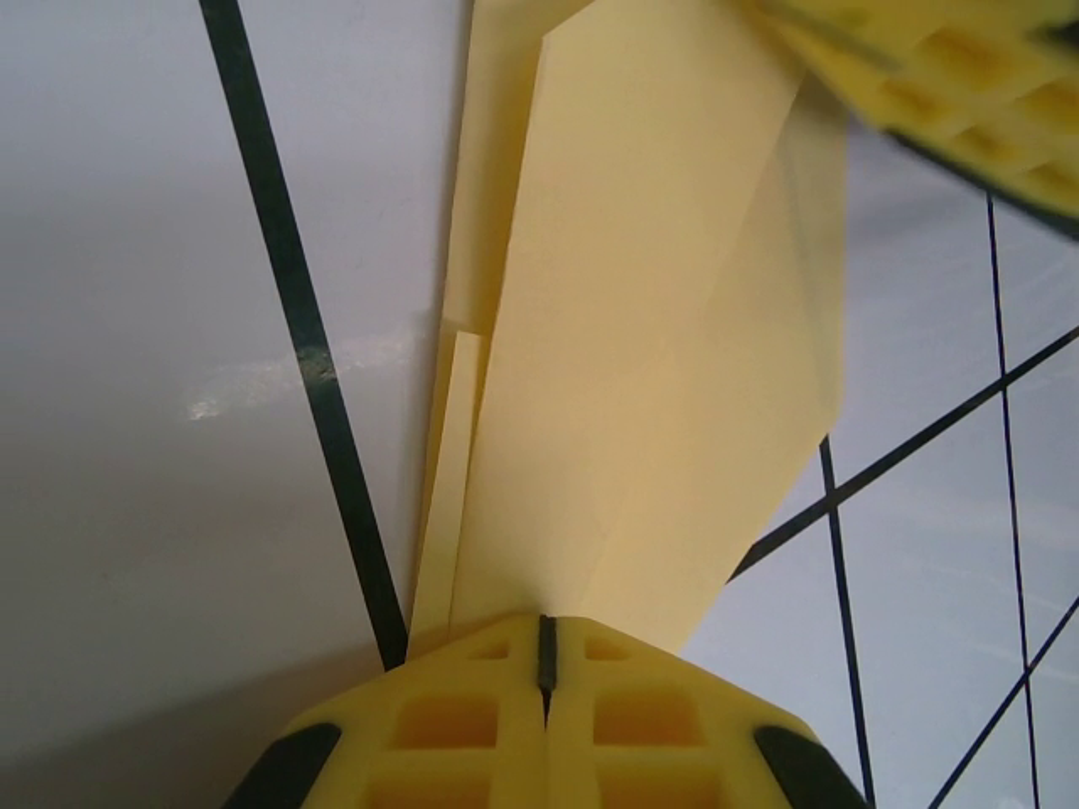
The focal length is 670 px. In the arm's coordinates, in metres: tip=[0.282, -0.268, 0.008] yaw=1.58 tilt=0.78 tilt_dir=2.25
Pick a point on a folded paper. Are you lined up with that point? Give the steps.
Folded paper: at (658, 337)
Where the gripper would land, going straight down: (530, 643)
Error right in the picture ≈ 0.024 m
Error up in the picture ≈ 0.046 m
Picture right, in the arm's axes = (cos(yaw), sin(yaw)) = (cos(1.58), sin(1.58)) = (-0.009, 1.000)
Picture up, in the arm's axes = (-sin(yaw), cos(yaw)) = (-1.000, -0.009)
Move = error right · picture right + error up · picture up = 0.024 · (-0.009, 1.000) + 0.046 · (-1.000, -0.009) = (-0.046, 0.024) m
Goal = tip + move = (0.282, -0.268) + (-0.046, 0.024) = (0.236, -0.244) m
Length of the move = √((-0.046)² + 0.024²) = 0.052 m
Lined up (within 0.02 m)? 0.052 ≥ 0.02, so no
